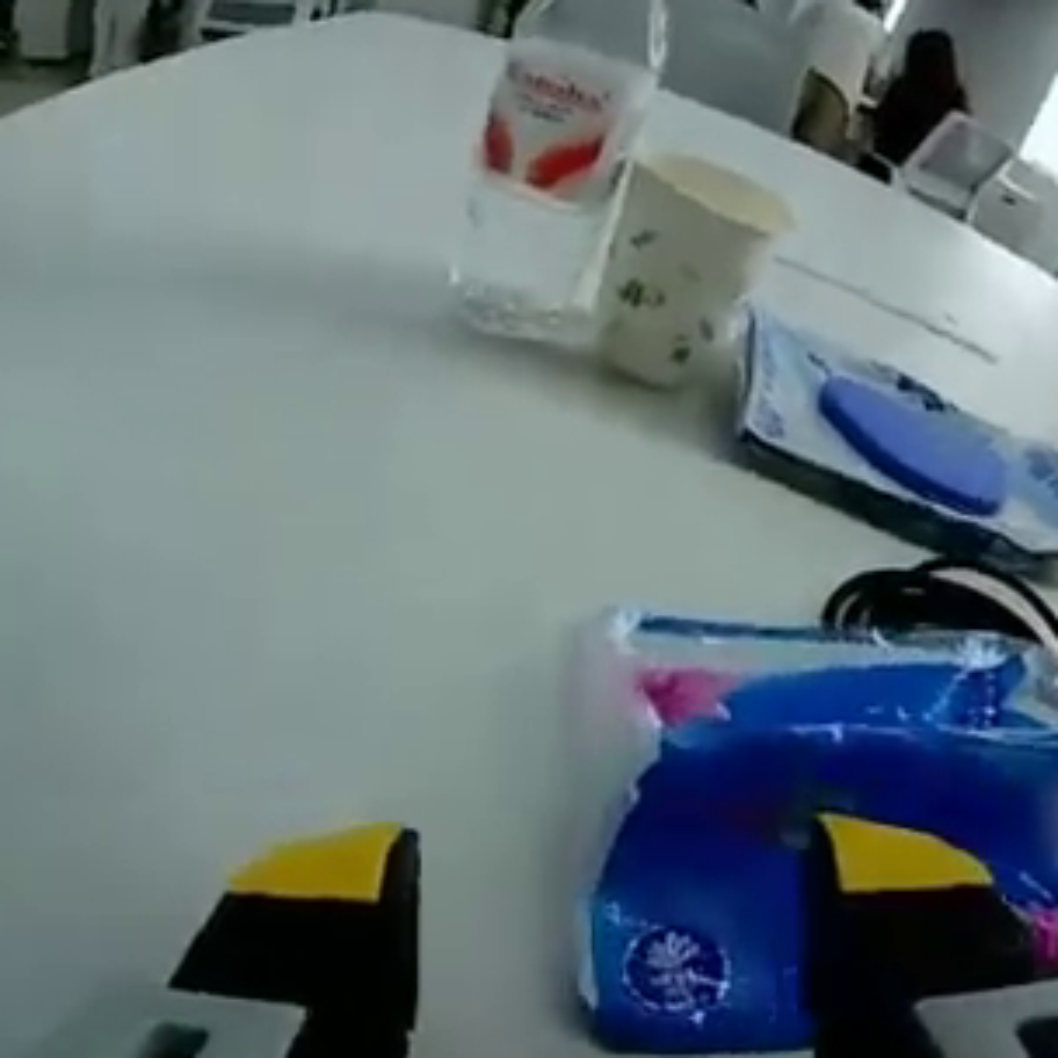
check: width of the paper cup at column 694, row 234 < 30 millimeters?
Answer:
no
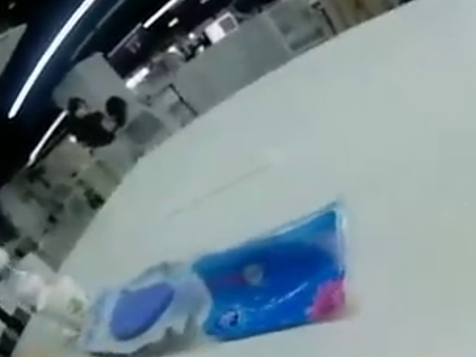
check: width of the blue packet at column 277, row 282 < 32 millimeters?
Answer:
no
